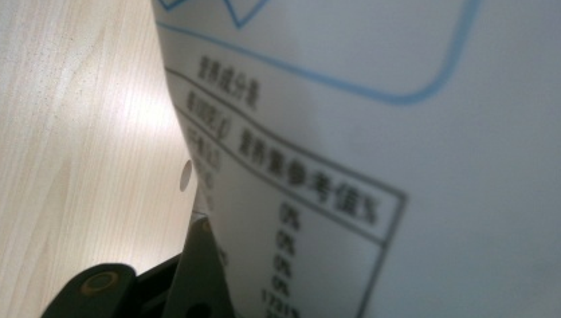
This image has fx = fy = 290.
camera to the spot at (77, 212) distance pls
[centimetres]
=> The camera is 18.6 centimetres from the spot at (77, 212).
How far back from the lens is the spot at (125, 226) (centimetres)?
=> Somewhere near 25.4 centimetres.
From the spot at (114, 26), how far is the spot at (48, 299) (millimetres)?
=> I get 176 millimetres.
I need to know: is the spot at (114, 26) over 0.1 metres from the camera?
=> yes
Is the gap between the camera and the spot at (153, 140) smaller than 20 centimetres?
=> no
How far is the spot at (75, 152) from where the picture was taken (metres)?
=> It's 0.175 metres away.
